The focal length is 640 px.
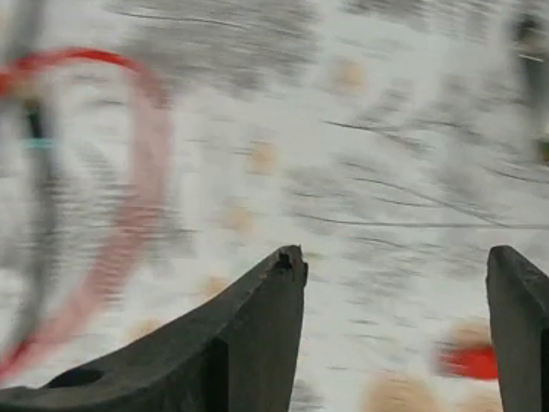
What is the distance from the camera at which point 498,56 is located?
25.8cm

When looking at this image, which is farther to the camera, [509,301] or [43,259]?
[43,259]

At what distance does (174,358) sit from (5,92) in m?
0.38

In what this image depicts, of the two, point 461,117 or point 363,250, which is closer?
point 461,117

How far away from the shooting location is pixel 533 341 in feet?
0.33

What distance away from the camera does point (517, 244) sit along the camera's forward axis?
0.857 ft

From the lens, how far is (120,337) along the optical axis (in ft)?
1.28

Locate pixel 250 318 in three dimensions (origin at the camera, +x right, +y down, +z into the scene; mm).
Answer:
(-3, 18, 106)

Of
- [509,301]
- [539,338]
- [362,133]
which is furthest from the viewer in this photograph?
[362,133]

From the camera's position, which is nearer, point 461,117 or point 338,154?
point 461,117

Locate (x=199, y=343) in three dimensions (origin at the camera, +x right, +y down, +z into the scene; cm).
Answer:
(-1.0, 1.9, 9.4)

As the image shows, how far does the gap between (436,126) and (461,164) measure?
0.02 meters

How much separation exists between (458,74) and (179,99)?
0.505 feet

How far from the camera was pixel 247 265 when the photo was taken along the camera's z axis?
33.9 centimetres

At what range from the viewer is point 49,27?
40.0cm

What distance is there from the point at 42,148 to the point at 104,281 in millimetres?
89

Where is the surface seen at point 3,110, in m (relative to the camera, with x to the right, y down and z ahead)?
(-0.163, -0.060, 0.428)

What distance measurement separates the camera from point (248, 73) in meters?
0.33

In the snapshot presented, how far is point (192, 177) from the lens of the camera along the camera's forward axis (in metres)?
0.35

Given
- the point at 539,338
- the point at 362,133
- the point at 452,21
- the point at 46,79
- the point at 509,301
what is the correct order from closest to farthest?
the point at 539,338
the point at 509,301
the point at 452,21
the point at 362,133
the point at 46,79

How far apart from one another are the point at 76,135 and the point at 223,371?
0.33 m

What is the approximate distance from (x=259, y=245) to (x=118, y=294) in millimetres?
101

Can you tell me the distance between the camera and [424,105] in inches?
10.97
